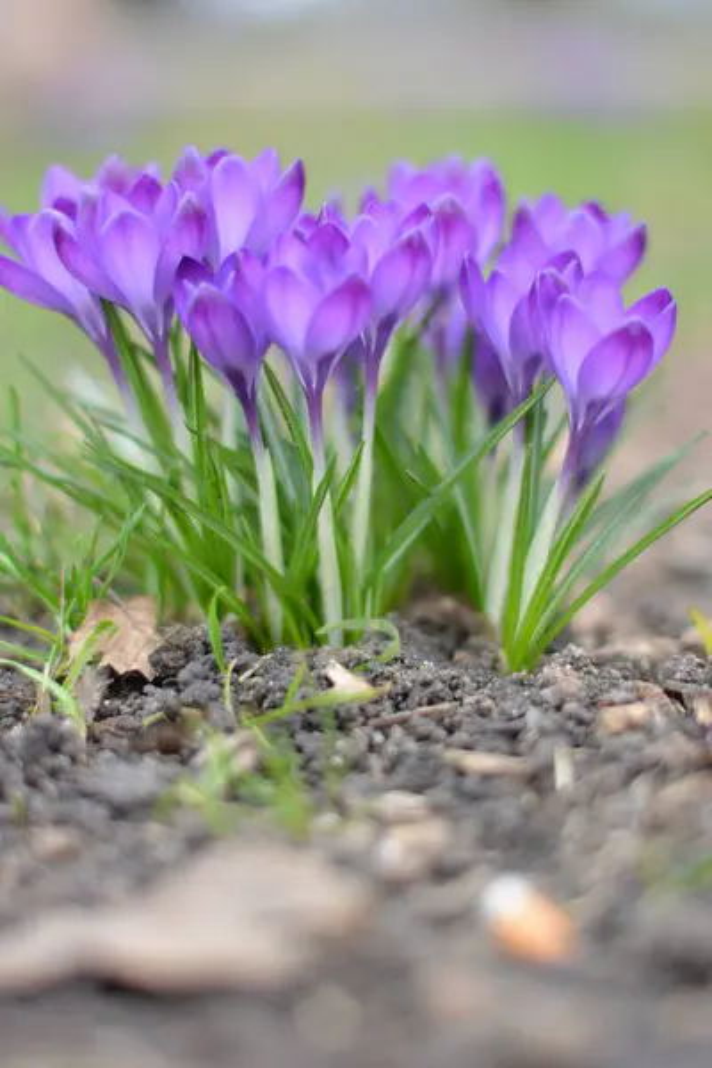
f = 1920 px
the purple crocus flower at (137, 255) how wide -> 0.036 metres
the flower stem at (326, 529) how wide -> 0.005 metres
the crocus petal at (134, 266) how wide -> 0.013 metres
